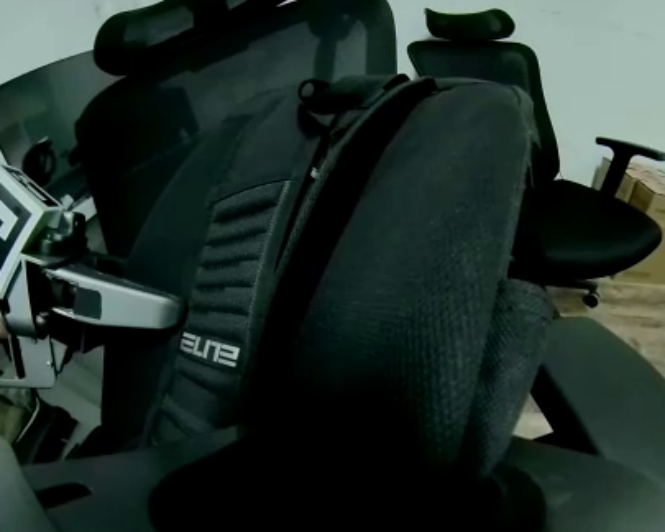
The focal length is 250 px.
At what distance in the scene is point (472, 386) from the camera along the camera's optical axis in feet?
0.208

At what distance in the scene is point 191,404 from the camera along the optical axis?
136mm

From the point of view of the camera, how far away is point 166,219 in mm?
195

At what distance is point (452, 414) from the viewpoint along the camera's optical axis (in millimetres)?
62

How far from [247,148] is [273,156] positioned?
0.103 ft

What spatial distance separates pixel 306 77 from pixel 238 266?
0.259 m

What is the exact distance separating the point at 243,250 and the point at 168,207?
0.103 meters

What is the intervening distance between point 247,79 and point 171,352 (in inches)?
12.08

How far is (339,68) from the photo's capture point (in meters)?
0.277

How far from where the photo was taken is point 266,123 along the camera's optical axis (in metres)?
0.187

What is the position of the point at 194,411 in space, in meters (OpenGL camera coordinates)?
(-0.092, -0.093, -0.135)

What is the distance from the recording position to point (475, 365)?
65 millimetres

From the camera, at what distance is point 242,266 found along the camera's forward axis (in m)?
0.155

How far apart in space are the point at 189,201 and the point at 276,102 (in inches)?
4.44

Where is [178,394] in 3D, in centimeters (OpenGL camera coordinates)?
(-11.0, -8.8, -14.5)

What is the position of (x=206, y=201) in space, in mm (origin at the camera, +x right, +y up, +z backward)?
(-103, 54, -190)

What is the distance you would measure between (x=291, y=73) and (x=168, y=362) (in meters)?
0.336

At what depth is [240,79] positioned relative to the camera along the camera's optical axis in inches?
10.18
